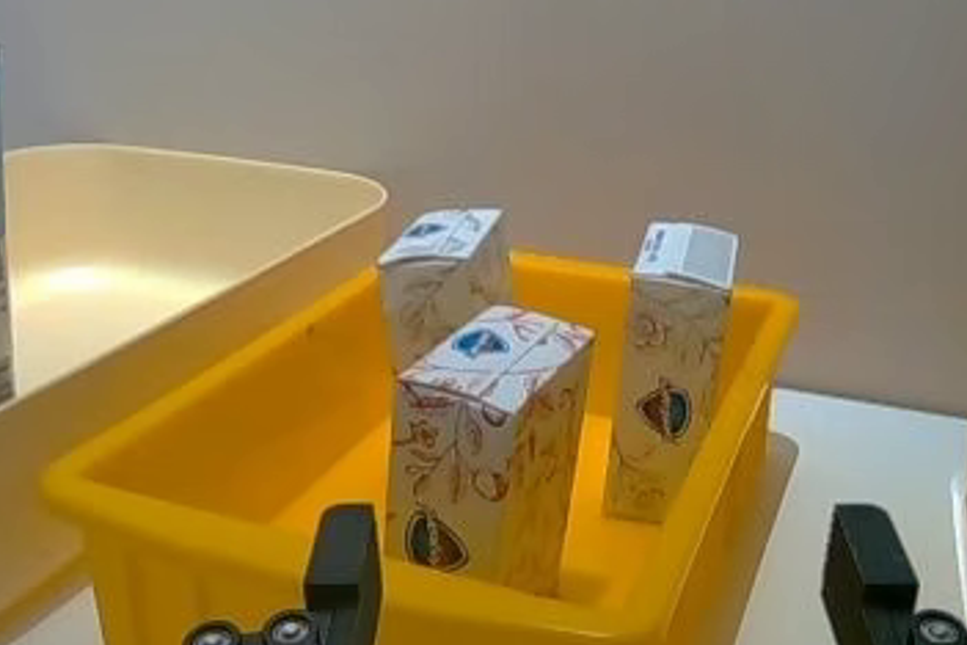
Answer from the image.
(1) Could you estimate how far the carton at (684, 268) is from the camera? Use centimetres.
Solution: 37.3 centimetres
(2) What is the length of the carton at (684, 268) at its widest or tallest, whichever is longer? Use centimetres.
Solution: 11.1 centimetres
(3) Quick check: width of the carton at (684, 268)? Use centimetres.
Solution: 3.2 centimetres
